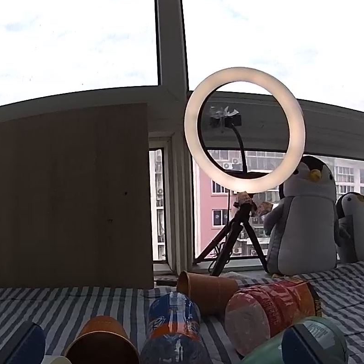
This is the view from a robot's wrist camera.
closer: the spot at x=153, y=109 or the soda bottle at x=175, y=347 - The soda bottle at x=175, y=347
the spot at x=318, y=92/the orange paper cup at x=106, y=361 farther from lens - The spot at x=318, y=92
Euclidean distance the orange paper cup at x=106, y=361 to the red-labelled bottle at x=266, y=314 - 17.0 cm
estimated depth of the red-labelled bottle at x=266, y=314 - 25.8 cm
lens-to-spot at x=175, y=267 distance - 66.5 cm
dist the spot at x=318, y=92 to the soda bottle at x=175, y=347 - 80.8 cm
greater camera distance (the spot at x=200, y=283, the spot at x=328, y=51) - The spot at x=328, y=51
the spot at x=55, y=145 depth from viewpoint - 58.8 cm
